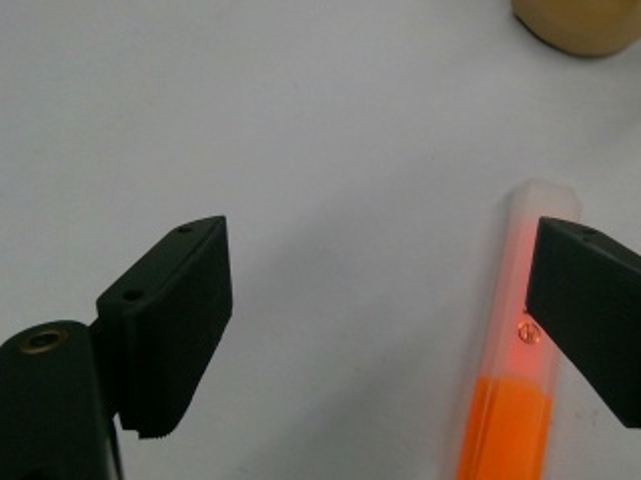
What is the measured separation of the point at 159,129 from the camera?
0.727 ft

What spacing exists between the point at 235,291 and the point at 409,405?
8.2 centimetres

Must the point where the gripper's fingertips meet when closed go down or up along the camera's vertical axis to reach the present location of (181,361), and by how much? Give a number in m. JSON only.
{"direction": "down", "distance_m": 0.020}

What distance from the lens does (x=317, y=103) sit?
0.214 m

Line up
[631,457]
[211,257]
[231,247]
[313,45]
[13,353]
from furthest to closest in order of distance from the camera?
[313,45]
[231,247]
[631,457]
[211,257]
[13,353]

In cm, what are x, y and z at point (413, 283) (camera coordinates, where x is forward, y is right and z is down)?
(17.1, 3.7, 1.7)

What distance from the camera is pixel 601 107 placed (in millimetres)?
189

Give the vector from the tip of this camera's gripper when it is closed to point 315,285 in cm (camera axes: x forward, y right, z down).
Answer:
(6.7, -2.0, 1.6)

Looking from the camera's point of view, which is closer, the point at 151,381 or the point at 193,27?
the point at 151,381

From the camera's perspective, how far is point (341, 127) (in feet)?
0.677

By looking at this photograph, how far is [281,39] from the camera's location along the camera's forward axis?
23.5 centimetres

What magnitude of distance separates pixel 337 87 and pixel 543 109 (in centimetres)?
9.9

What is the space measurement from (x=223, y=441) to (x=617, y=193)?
185 mm

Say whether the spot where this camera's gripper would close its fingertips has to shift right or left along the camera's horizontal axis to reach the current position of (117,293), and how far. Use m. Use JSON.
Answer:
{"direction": "left", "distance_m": 0.052}

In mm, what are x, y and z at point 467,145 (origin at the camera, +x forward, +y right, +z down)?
(192, 67, -43)

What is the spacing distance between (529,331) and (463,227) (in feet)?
0.167

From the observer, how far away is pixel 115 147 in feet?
0.724

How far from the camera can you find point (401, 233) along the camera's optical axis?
0.180 m

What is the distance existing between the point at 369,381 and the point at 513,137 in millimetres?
125

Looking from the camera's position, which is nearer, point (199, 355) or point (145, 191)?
point (199, 355)

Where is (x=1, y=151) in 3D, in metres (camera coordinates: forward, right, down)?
(0.230, -0.160, -0.045)

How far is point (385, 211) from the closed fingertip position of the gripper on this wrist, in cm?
7.7

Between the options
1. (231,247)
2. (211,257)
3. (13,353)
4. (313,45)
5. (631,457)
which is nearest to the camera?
(13,353)

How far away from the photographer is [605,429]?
5.52 inches

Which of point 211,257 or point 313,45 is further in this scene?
point 313,45

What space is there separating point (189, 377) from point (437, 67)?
19.1cm

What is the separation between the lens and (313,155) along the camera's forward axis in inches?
7.97
